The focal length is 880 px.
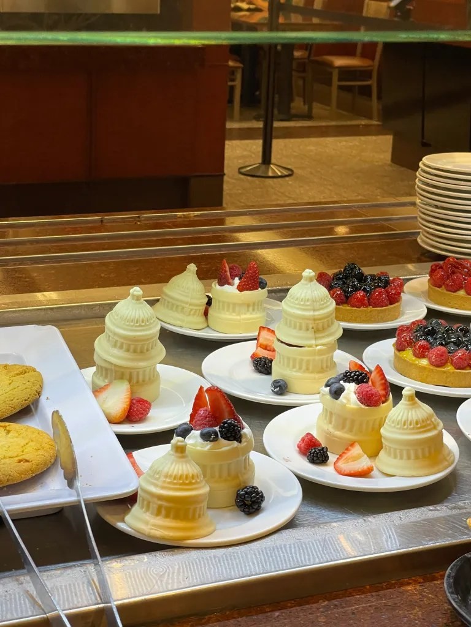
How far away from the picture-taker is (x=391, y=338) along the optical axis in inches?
54.1

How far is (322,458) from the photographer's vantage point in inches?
36.9

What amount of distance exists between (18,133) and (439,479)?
1669 mm

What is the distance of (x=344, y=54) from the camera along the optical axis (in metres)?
3.00

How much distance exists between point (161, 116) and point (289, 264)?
42.3 inches

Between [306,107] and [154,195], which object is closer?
[154,195]

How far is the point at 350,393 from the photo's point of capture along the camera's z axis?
38.6 inches

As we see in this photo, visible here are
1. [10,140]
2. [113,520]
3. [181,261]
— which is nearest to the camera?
[113,520]

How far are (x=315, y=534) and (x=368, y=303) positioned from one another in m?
0.65

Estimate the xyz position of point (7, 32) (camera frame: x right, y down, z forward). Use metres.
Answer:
(-0.26, -0.32, 1.01)

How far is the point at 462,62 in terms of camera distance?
4.14m

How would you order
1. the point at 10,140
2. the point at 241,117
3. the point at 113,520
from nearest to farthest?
the point at 113,520 < the point at 10,140 < the point at 241,117

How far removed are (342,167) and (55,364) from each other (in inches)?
131

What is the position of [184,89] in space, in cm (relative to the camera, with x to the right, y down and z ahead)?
(-14, -61, 237)

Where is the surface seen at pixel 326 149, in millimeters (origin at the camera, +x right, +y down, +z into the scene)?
(435, -784, 4188)

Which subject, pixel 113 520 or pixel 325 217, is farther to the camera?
pixel 325 217

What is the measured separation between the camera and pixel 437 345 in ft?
4.09

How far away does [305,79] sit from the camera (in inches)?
142

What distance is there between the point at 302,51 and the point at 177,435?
311cm

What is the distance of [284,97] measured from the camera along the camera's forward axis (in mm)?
3674

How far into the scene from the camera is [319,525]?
2.67 ft

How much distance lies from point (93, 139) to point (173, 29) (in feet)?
4.32

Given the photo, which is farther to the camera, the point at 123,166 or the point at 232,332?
the point at 123,166
